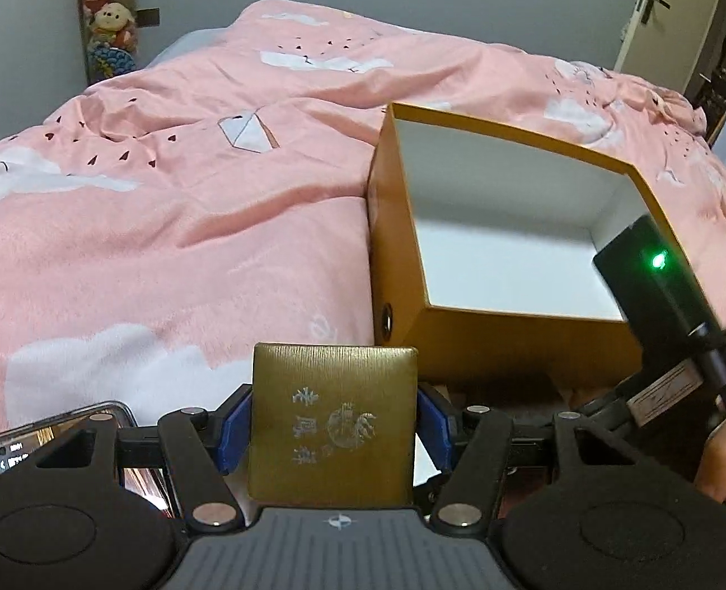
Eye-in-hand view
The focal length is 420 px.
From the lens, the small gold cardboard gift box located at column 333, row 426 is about 12.9 centimetres away.
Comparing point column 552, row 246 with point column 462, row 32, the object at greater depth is point column 462, row 32.
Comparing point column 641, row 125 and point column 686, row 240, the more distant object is point column 641, row 125.
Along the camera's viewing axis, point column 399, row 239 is 28.1 centimetres out.
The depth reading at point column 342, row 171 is 39.6 centimetres.
